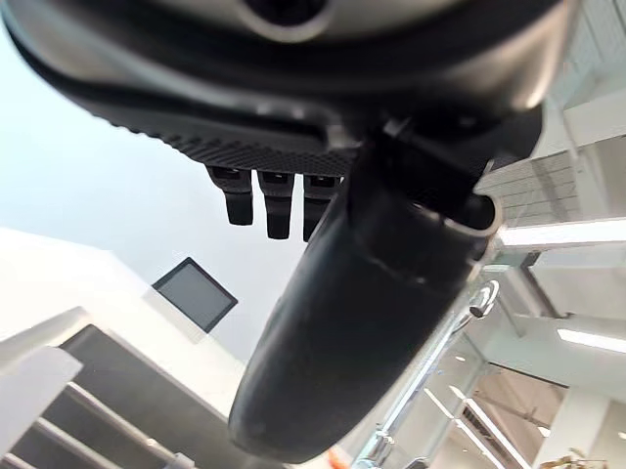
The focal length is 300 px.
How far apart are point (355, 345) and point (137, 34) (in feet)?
0.236

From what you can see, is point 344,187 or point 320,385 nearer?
point 344,187

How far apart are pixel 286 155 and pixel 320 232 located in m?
0.020

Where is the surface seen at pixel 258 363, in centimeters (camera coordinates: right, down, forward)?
(-2.2, 3.9, 9.7)

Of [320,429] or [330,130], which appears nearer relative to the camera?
[330,130]

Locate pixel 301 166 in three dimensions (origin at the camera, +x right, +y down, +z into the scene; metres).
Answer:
(-0.006, -0.021, 0.079)

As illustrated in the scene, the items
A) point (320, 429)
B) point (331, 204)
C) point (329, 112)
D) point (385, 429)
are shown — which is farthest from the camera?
point (385, 429)

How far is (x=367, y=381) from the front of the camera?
80 mm

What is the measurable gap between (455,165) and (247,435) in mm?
110

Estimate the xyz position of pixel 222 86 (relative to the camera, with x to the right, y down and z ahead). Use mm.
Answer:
(-17, -26, 48)

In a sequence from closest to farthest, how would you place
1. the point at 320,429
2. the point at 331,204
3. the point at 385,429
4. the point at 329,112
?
the point at 329,112 < the point at 331,204 < the point at 320,429 < the point at 385,429

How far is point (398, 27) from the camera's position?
0.137 feet

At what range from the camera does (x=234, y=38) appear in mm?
43

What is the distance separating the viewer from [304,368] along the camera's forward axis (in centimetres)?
8.3

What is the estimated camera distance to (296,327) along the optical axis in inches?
3.13

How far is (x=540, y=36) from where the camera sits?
1.70 inches

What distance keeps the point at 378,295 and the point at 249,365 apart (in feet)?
0.212

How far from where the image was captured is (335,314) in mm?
70

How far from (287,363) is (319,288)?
0.029 metres

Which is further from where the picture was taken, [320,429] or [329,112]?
[320,429]

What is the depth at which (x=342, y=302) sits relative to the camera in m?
0.067

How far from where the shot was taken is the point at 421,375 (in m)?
0.562

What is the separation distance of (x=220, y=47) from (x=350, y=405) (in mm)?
90
